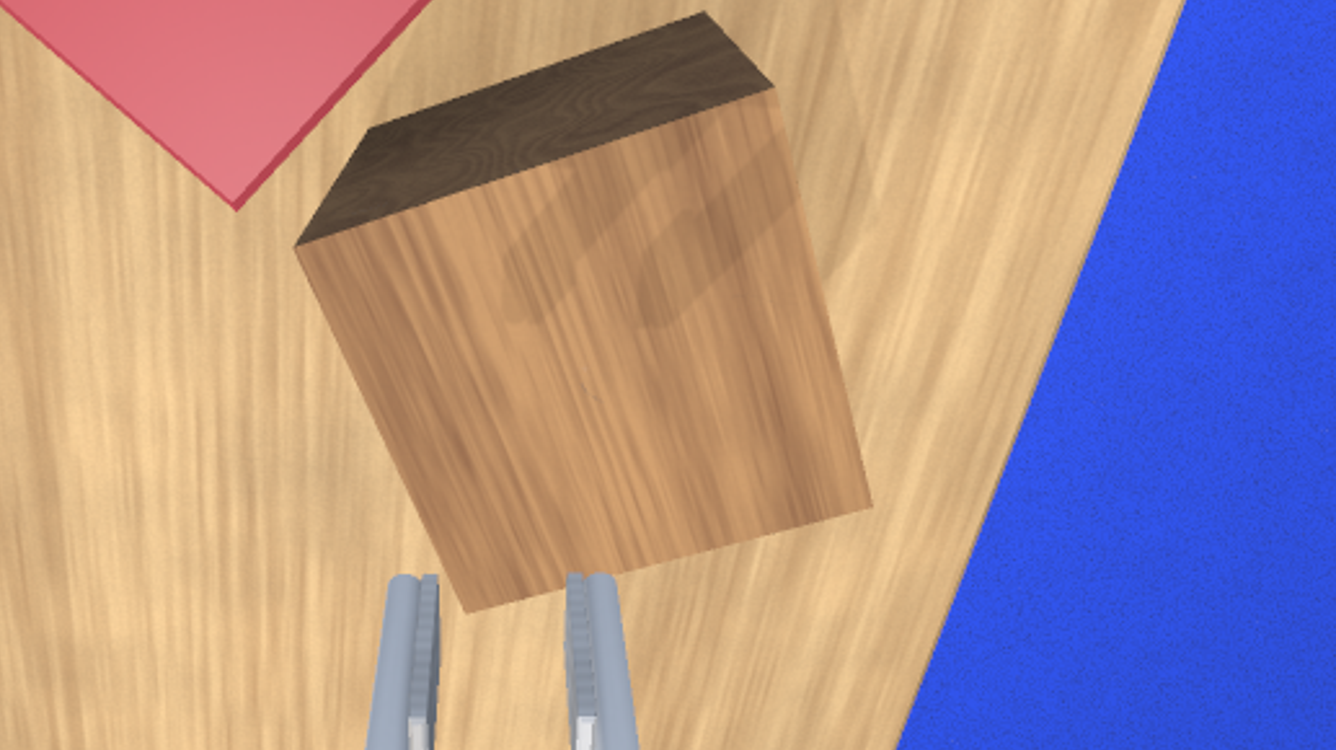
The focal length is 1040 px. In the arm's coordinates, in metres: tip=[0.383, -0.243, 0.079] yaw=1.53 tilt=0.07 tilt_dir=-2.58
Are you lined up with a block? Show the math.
Block: pixel (590, 316)
Spot straight below the gripper: (515, 399)
Offset right in the image: about 0.010 m
Offset up in the image: about 0.011 m
Image right, in the arm's axes = (cos(yaw), sin(yaw)) = (cos(1.53), sin(1.53)) = (0.041, 0.999)
Image up, in the arm's axes = (-sin(yaw), cos(yaw)) = (-0.999, 0.041)
Move = offset right * image right + offset up * image up = 0.010 * (0.041, 0.999) + 0.011 * (-0.999, 0.041) = (-0.011, 0.010) m
Target = tip + move = (0.383, -0.243) + (-0.011, 0.010) = (0.372, -0.233) m
Length of the move = sqrt((-0.011)^2 + 0.010^2) = 0.015 m
Lined up (within 0.02 m)? 0.015 < 0.02, so yes
